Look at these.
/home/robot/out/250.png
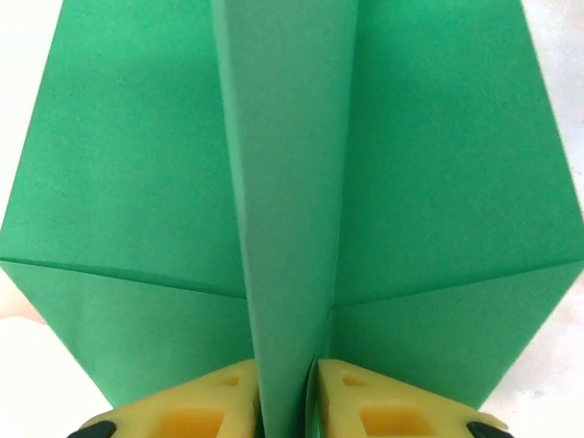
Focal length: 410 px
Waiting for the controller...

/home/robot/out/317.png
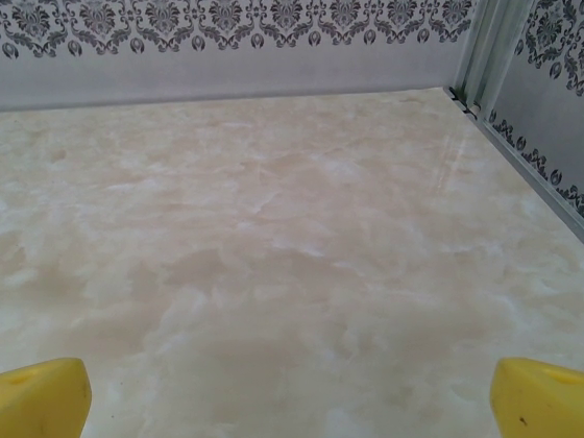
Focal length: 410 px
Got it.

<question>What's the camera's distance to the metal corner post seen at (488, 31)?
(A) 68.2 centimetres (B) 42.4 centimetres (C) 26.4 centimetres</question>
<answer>B</answer>
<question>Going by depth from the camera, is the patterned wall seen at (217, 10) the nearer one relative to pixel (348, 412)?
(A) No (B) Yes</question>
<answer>A</answer>
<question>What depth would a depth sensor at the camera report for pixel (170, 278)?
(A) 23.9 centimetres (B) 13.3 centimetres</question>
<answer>A</answer>
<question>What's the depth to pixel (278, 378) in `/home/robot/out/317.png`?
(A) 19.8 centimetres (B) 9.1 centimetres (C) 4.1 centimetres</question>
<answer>A</answer>
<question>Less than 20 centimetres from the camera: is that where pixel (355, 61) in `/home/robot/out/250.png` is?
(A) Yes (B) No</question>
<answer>A</answer>
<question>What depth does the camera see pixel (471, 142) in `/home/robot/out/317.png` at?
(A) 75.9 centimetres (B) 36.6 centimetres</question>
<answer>B</answer>
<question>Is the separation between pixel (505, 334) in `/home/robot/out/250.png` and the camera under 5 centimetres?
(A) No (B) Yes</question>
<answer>A</answer>
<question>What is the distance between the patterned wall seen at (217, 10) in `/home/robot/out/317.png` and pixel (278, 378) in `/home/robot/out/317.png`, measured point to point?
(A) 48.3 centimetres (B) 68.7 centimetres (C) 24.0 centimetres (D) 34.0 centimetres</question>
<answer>D</answer>
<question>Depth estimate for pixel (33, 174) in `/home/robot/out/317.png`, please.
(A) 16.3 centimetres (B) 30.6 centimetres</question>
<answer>B</answer>
